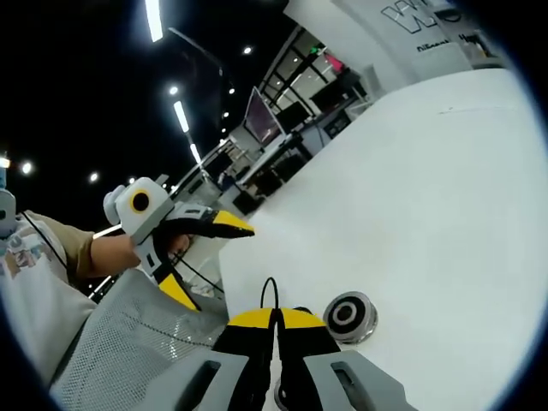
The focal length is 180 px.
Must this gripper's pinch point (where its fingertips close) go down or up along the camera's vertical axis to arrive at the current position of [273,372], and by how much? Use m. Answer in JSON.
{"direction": "down", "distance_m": 0.083}

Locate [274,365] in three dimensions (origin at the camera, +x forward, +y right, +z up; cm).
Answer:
(13.1, -0.2, -14.1)

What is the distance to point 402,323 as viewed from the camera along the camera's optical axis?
3.55 inches

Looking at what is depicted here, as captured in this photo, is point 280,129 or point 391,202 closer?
point 391,202

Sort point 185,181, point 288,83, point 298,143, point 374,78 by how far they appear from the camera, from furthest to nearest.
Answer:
point 185,181
point 288,83
point 374,78
point 298,143

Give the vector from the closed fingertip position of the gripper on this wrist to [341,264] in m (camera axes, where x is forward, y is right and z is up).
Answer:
(0.057, 0.066, 0.011)

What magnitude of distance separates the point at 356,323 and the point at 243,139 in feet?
15.19

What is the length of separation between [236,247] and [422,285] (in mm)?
414

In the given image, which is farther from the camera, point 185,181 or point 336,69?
point 185,181

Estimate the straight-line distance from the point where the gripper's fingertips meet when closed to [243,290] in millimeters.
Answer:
171

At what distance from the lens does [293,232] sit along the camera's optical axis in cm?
31.1

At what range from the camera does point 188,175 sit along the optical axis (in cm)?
410.8

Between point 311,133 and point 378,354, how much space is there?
2.09 meters

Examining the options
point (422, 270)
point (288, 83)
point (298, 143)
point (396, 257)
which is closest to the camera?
point (422, 270)

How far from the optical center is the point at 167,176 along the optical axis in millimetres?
3689

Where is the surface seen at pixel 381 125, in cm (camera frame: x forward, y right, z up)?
(40.8, 30.3, 26.6)

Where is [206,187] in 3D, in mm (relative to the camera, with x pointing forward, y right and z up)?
(3955, -1616, 710)

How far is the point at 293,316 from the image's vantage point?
0.286ft

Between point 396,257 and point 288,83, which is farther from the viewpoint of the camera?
point 288,83

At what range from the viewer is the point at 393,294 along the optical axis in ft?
0.37

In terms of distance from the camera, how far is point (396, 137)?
0.973ft

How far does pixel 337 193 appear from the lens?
0.999 ft

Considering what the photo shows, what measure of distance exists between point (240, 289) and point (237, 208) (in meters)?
3.35

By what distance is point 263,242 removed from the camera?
365 millimetres

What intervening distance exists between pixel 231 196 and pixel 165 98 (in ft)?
7.31

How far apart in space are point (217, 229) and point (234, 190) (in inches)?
134.11

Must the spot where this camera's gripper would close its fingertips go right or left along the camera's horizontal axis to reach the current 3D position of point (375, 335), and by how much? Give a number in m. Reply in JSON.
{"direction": "right", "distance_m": 0.070}
